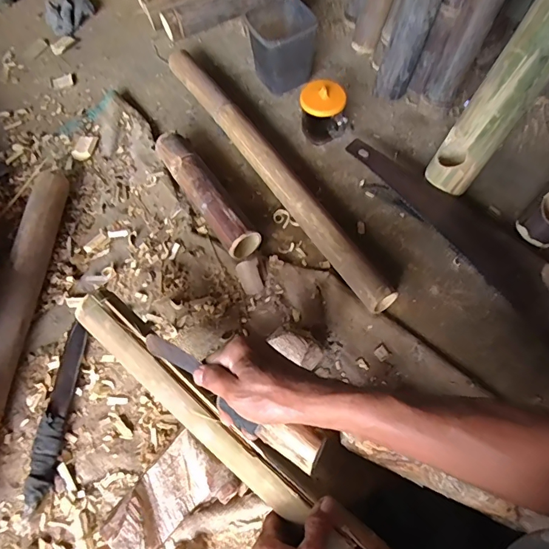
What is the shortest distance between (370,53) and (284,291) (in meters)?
0.545

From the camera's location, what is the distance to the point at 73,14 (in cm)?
95.9

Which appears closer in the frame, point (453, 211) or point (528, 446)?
point (528, 446)

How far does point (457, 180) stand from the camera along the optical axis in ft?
2.210

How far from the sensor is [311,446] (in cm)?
40.3

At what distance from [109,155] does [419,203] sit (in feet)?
1.820

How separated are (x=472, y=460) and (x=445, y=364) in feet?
0.852

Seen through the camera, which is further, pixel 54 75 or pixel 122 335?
pixel 54 75

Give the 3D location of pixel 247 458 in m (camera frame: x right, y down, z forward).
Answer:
(-0.030, 0.203, 0.477)

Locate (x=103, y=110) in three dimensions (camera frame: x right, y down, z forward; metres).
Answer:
(-0.331, -0.317, 0.837)

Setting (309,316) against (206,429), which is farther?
(309,316)

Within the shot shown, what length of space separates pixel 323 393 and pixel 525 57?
0.489 meters

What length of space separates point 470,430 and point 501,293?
1.098ft

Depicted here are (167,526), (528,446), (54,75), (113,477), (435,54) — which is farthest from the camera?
(54,75)

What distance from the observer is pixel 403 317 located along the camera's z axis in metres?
0.641

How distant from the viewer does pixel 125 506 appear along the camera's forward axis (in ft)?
1.582

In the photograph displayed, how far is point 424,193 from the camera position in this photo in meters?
0.697

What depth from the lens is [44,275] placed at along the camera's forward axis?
658mm

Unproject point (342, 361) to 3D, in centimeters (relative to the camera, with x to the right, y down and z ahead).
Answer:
(9.6, 12.3, 60.9)

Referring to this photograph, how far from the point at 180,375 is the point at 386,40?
0.705 m

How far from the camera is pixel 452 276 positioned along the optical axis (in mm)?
669

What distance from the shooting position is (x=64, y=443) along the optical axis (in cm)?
56.6

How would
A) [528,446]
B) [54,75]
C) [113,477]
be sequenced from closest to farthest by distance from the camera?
[528,446], [113,477], [54,75]
